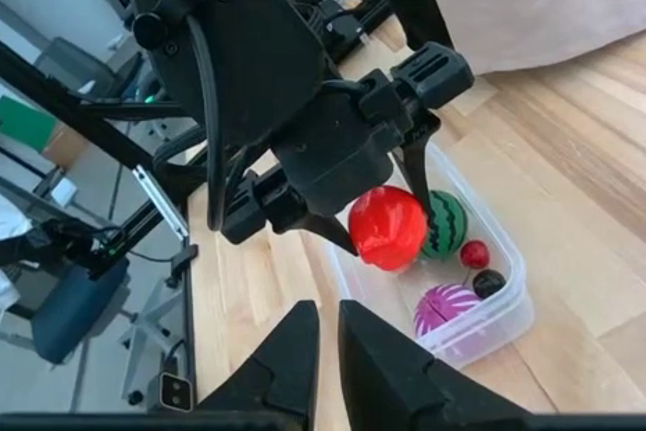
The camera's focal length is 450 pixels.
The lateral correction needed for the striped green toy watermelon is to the right.
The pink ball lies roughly 252 millimeters from the fingertips.
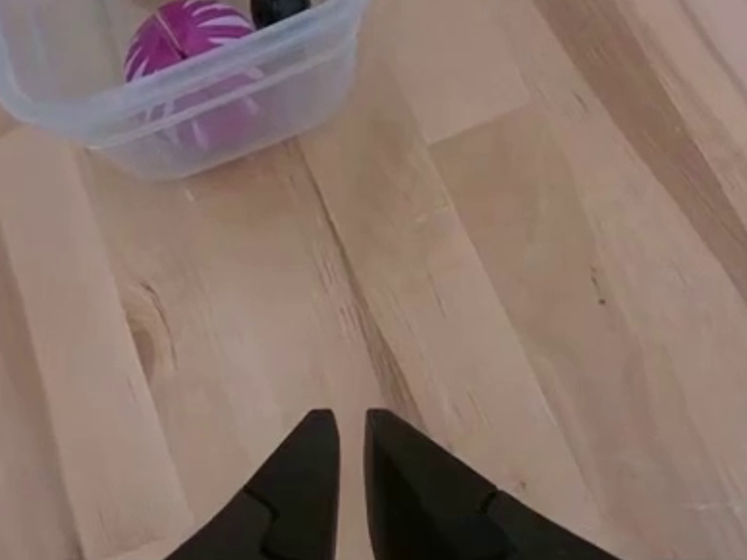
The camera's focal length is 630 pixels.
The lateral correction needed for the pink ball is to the left.
